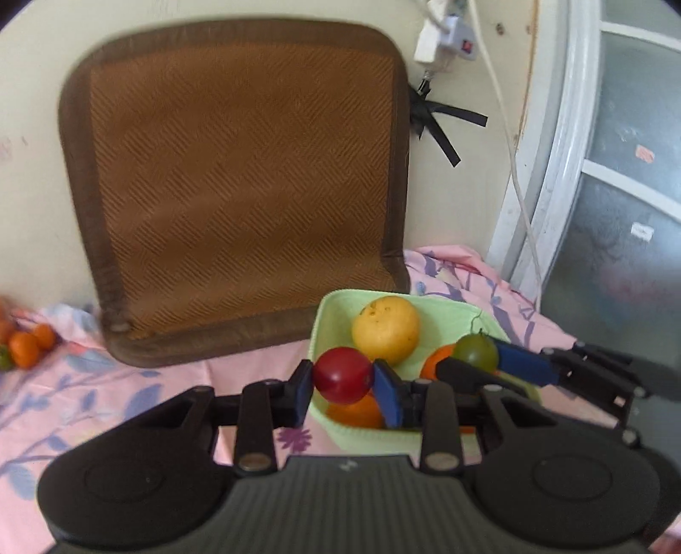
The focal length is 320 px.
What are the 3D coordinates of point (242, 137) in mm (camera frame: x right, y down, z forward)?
(-103, -153, 272)

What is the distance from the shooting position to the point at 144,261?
285 mm

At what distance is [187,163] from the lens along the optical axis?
26.0 cm

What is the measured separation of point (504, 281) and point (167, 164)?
1.757 feet

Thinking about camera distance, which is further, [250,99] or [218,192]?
[218,192]

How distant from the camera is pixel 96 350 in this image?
247mm

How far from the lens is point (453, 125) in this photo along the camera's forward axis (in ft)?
1.300

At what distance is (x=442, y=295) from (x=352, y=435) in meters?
0.283

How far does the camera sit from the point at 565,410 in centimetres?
25.3

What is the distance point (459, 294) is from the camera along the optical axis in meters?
0.414

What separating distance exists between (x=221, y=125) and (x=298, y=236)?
0.152 m

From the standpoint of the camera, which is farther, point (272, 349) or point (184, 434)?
point (272, 349)

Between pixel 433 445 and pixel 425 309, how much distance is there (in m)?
0.258

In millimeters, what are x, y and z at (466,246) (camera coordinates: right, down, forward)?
(208, -82, 529)

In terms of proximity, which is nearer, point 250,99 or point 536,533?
point 536,533

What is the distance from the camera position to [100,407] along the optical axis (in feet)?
0.624

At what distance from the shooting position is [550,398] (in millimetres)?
268

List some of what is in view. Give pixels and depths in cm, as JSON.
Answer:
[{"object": "light green basket", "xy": [361, 434], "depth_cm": 16.6}, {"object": "red tomato", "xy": [341, 371], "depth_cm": 14.0}, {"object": "green tomato", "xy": [475, 352], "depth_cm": 15.6}, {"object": "pink tablecloth", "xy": [127, 384], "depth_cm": 22.1}, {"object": "brown woven mat", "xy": [242, 191], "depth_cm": 29.9}, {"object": "yellow fruit", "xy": [385, 325], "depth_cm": 26.5}]
